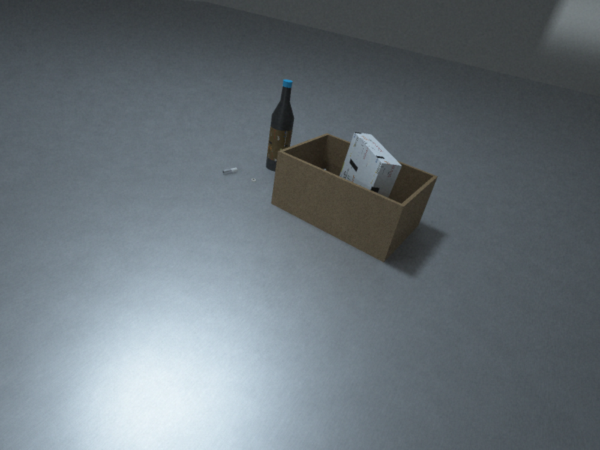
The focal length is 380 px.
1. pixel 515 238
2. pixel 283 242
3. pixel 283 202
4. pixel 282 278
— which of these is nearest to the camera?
pixel 282 278

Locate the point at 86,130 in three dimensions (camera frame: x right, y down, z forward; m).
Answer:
(-0.769, -0.339, 1.364)

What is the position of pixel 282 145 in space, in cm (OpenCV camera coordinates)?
(-6.0, -26.8, 128.0)

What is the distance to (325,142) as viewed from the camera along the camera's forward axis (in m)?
1.238

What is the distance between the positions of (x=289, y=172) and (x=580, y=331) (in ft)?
2.646

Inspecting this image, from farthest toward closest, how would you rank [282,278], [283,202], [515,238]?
[515,238], [283,202], [282,278]

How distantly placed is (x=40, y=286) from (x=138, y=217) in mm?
288

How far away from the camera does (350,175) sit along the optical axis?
1106 mm

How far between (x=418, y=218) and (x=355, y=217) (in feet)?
0.835

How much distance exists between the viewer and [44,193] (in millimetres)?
1000

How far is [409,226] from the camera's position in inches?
41.65

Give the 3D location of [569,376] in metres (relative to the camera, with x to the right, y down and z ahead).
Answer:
(0.543, 0.304, 0.763)

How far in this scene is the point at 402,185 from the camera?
3.757 ft

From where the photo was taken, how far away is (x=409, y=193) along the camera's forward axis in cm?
114.0

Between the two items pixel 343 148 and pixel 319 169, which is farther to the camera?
pixel 343 148

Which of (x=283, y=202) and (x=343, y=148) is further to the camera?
(x=343, y=148)

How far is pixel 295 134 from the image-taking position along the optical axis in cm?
167.4

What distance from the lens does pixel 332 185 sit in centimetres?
98.7

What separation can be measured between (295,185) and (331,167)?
254mm

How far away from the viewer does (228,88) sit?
6.934ft

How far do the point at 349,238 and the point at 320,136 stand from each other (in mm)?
371

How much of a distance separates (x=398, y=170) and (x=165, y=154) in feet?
2.615

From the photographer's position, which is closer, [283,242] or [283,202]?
[283,242]
